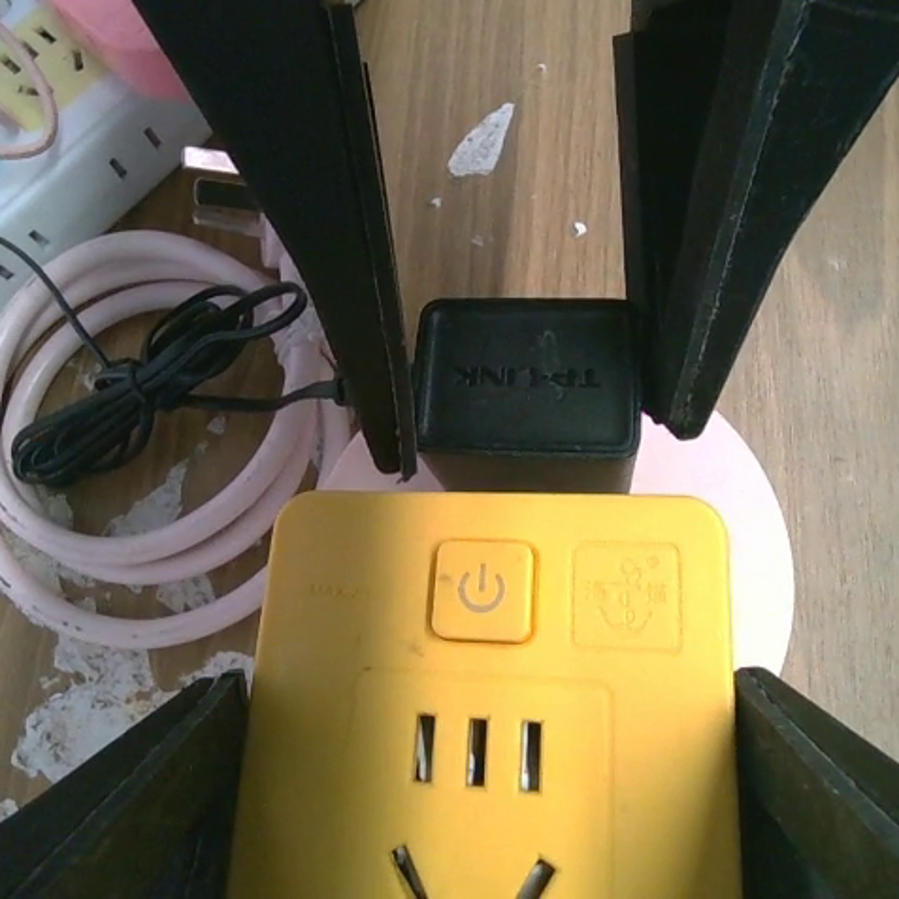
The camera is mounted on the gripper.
Under 30 millimeters from my fingertips to the black adapter at 528,381? No
by how far is the yellow plug at 490,705 above or below the gripper axis in the wrist cam image 8 millimeters up
Compute the depth of the yellow plug at 490,705 in camera coordinates. 86 millimeters
